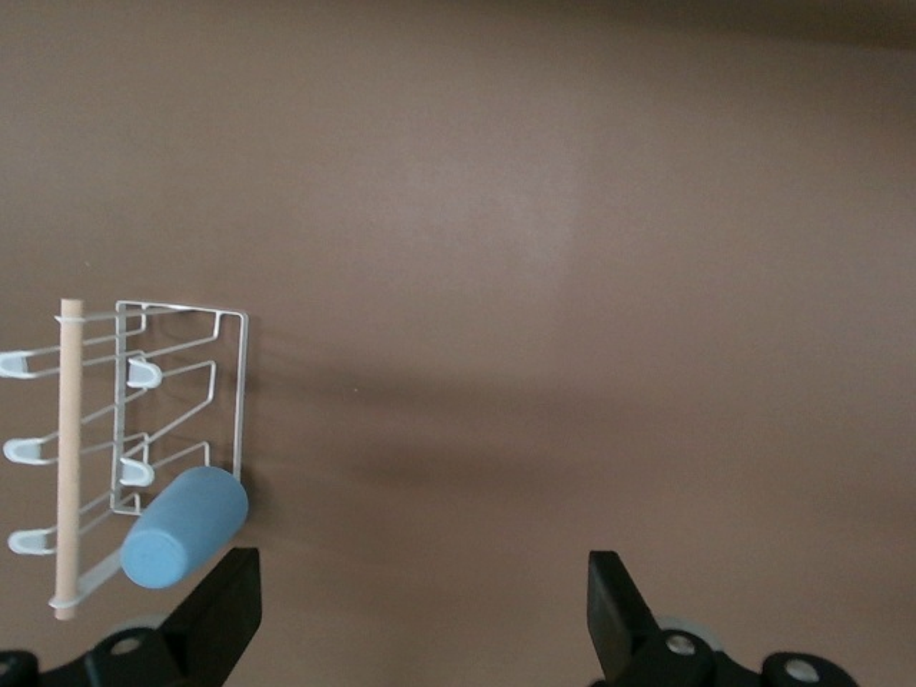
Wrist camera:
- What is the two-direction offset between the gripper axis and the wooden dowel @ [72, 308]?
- 27.3 centimetres to the left / 7.1 centimetres up
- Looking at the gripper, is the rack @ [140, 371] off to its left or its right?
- Left
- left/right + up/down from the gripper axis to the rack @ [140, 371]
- 23.6 centimetres to the left / 2.3 centimetres up
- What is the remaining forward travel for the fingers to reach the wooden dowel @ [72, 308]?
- About 24.1 centimetres
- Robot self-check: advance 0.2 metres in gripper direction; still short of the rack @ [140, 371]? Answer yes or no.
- Yes
